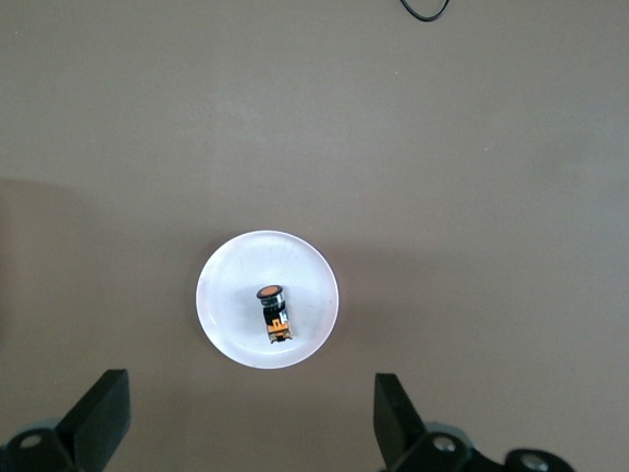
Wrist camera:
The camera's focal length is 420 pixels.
Query: find the forward offset of the plate at <257, 260> from the fingertips along the tool axis
Round it.
Result: 16 inches
